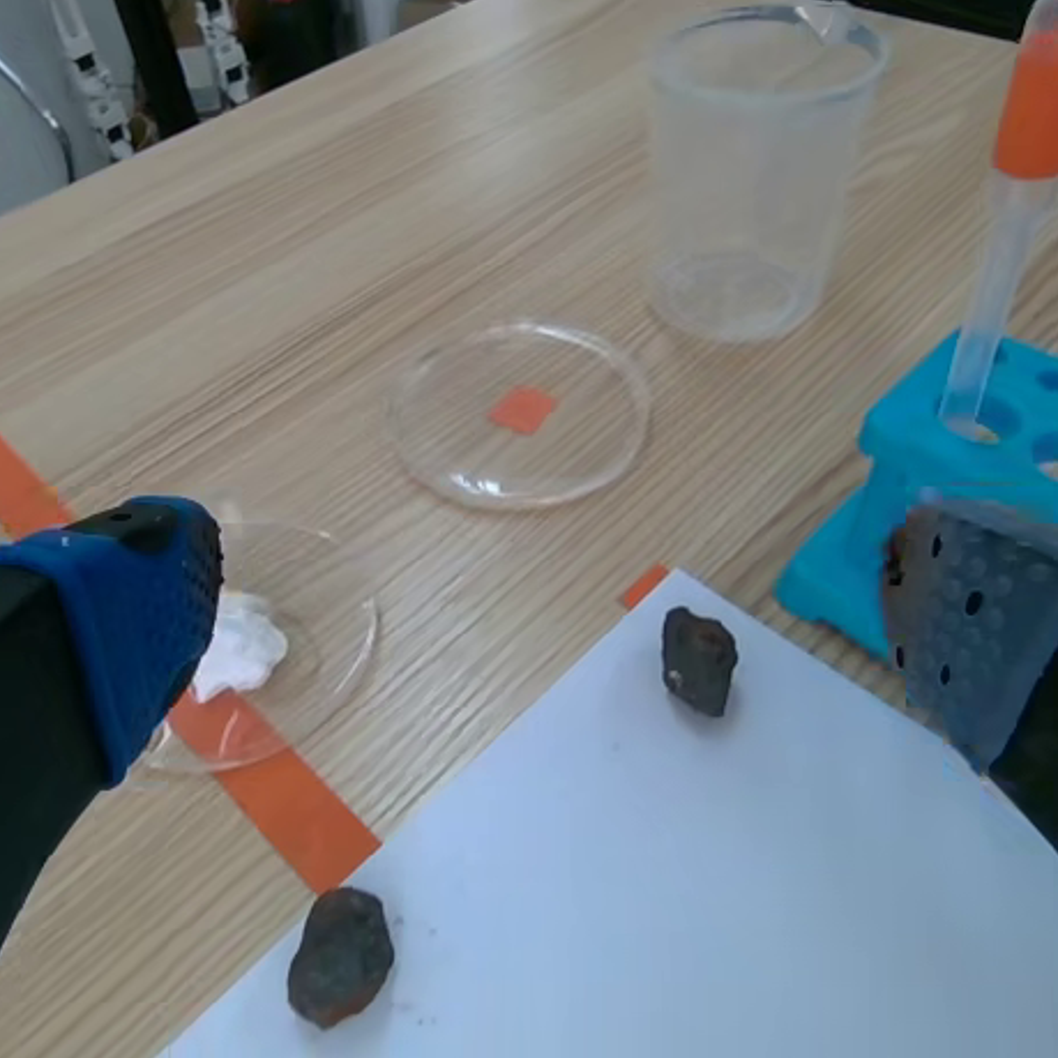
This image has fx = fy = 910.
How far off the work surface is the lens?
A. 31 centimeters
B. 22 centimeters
B

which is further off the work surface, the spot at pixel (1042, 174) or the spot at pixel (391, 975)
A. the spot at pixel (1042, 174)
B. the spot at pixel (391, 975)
A

